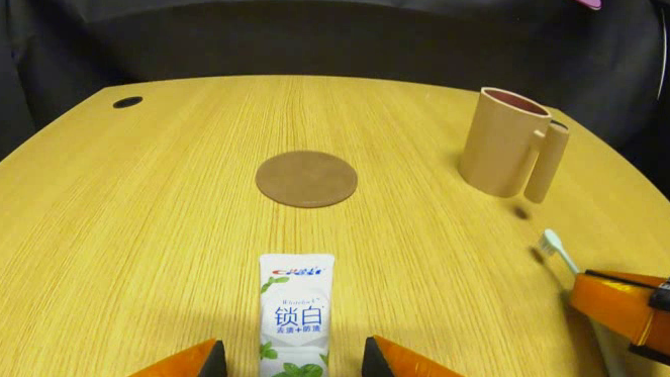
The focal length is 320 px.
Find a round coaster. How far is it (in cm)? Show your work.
Position in the image: (304, 177)
Endpoints: (256, 179), (356, 179)
Size in pixels = 356 - 256 = 100 px
True size ≈ 8.9 cm
Depth = focal length × true size / size in pixels = 320 × 8.9 / 100 = 28.5 cm
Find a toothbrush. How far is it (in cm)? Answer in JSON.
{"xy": [551, 246], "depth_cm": 19.3}
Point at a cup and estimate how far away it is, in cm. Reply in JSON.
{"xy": [515, 145], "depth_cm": 22.5}
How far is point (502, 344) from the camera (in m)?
0.154
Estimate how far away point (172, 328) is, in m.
0.164
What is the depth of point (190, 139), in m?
0.341
